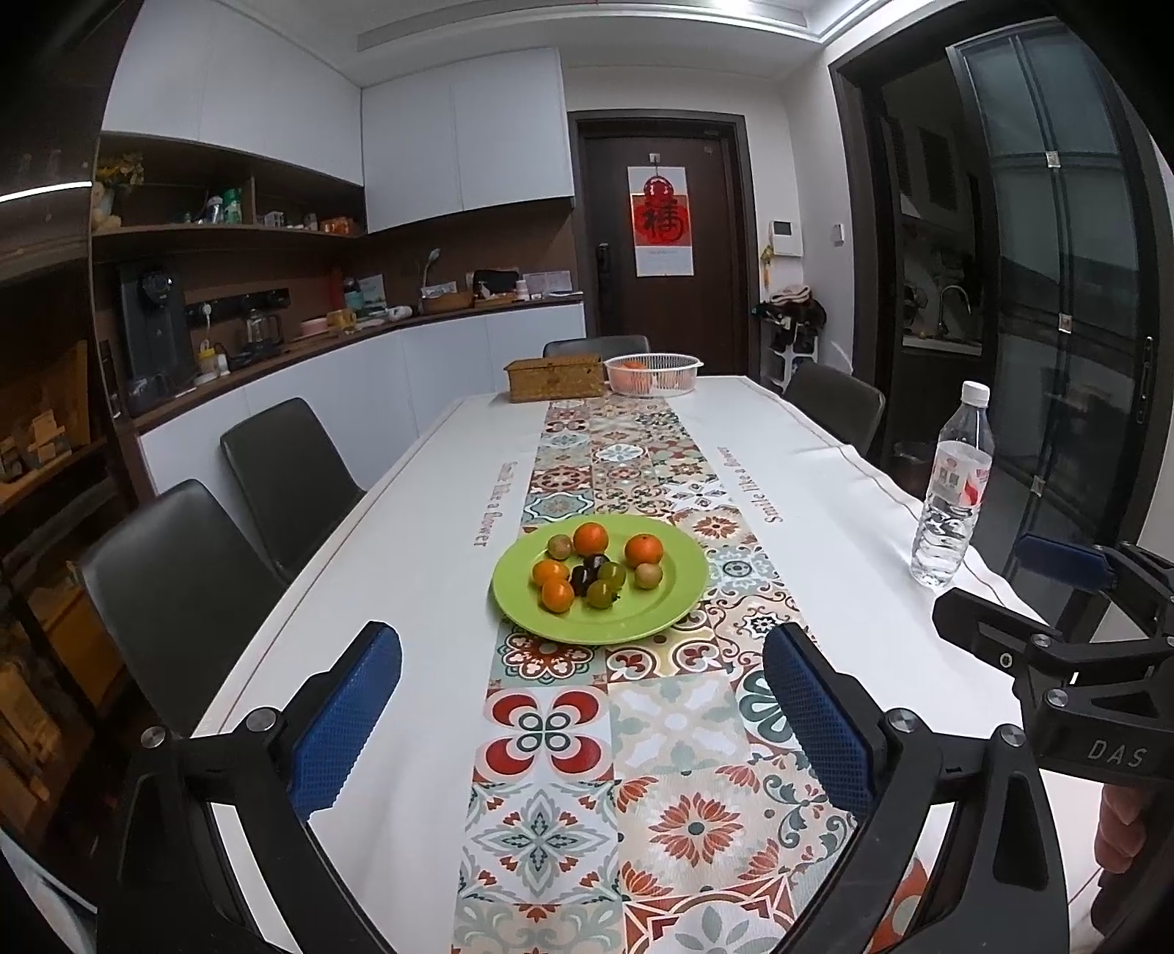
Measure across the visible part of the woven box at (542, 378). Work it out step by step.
Physical size ≈ 24.7 cm
Opposite edges: (509, 381), (602, 374)
Size in the image = √((602 - 509)² + (381 - 374)²) = 93 px
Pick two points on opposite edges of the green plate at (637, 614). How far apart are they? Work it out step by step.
Physical size ≈ 21.7 cm
Opposite edges: (492, 579), (707, 579)
Size in the image = 707 - 492 = 215 px
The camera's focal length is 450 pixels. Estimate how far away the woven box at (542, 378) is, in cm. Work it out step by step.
Distance from the camera = focal length · physical size / size in the image = 450 · 24.7 / 93 = 119.5 cm
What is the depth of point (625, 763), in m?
0.275
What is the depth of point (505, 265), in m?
2.092
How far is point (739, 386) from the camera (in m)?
1.192
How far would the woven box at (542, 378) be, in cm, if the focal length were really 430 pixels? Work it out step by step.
Distance from the camera = focal length · physical size / size in the image = 430 · 24.7 / 93 = 114.2 cm
